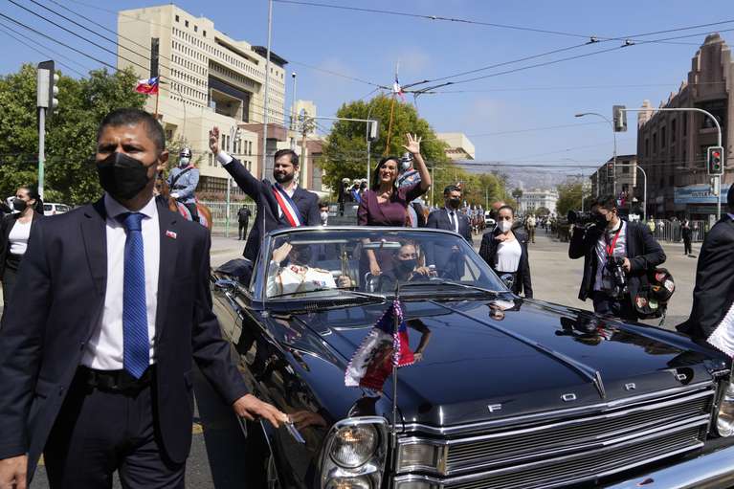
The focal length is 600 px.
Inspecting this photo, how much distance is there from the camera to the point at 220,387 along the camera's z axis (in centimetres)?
223

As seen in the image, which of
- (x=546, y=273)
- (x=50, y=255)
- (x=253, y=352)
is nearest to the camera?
(x=50, y=255)

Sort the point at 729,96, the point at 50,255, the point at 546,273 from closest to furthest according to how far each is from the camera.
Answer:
the point at 50,255 → the point at 546,273 → the point at 729,96

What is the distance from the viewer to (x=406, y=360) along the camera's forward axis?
209 centimetres

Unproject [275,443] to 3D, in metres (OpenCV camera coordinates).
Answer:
(-0.37, 0.81, 2.42)

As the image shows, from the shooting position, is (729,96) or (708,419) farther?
(729,96)

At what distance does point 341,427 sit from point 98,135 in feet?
4.19

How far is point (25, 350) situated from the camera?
1.82m

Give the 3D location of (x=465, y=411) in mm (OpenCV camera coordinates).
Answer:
(346, 584, 2088)

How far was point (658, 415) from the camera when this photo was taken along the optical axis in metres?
2.50

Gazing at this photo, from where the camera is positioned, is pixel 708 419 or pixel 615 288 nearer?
pixel 708 419

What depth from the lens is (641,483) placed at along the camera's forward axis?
2242mm

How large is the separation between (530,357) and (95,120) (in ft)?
106

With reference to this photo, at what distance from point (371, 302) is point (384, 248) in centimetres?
56

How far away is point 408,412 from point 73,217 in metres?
1.30

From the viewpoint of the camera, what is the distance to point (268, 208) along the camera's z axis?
5168 mm

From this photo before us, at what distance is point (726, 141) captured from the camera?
47094 mm

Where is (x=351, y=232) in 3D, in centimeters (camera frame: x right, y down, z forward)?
(-10, -8, 407)

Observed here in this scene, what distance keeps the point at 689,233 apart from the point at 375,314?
2851 cm

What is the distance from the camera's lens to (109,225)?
2.01 m

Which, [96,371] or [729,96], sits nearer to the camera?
[96,371]

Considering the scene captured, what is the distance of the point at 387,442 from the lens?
2.03 metres

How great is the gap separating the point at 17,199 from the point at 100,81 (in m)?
26.3
